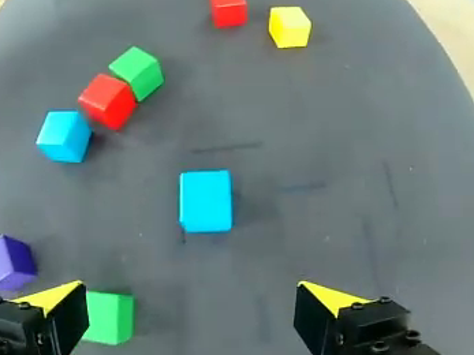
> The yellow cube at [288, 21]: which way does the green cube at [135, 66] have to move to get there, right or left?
Right.
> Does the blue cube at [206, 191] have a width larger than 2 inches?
Nope.
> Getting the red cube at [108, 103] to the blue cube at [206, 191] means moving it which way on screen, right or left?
Right.
